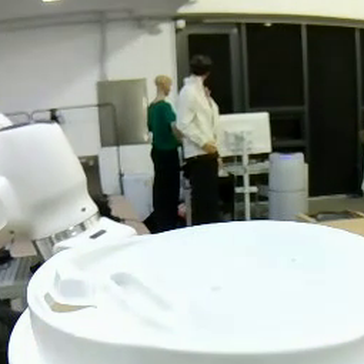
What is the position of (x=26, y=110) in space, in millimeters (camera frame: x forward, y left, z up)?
(6220, 1908, 911)

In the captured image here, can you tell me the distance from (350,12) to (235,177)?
289.4cm

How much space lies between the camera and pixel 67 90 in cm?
630.0

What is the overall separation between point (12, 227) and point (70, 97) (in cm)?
599.1

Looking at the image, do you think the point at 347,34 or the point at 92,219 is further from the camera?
the point at 347,34

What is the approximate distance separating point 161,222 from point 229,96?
6.903 ft

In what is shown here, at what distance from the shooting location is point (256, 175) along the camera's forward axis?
5669 millimetres

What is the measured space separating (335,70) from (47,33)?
12.235 feet

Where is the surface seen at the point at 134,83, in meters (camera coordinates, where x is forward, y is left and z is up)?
(6.368, 0.583, 1.223)

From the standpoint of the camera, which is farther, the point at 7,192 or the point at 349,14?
the point at 349,14

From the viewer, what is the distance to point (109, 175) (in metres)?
6.40

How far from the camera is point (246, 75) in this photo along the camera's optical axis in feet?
21.40

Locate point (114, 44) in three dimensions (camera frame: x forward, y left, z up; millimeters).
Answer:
(6359, 839, 1724)

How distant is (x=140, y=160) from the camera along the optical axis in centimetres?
643.7

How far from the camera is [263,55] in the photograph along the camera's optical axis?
21.401 feet

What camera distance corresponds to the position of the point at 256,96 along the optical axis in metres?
6.56

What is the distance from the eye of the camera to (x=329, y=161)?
6759mm

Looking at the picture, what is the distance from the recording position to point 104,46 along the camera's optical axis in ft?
20.79

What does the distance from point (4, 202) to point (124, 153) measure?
5.92 metres

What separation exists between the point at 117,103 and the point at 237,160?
68.67 inches
